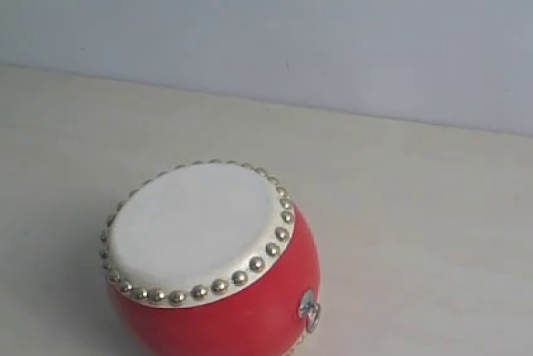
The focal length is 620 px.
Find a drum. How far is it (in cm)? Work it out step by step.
Location: (210, 261)
Endpoints: (118, 314), (308, 228)
Apparent size = sqrt((308 - 118)^2 + (314 - 228)^2) = 209 px
Actual size ≈ 13.2 cm
Distance = focal length * actual size / apparent size = 620 * 13.2 / 209 = 39.2 cm
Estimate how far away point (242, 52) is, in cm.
62.6
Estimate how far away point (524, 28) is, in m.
0.501
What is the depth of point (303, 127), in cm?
62.2
